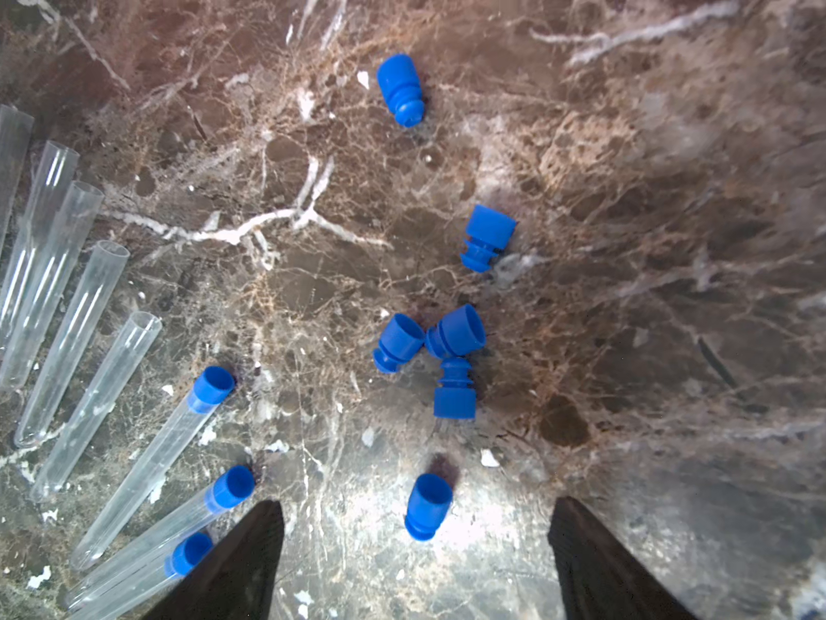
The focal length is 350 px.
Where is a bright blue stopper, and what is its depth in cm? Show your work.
Pixel: (431, 496)
Endpoints: (408, 500), (446, 514)
Apparent size = √((446 - 408)² + (514 - 500)²) = 40 px
Physical size ≈ 1.4 cm
Depth = focal length × physical size / apparent size = 350 × 1.4 / 40 = 12.2 cm
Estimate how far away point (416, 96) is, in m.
0.135
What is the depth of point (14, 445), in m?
0.250
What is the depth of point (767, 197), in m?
0.105
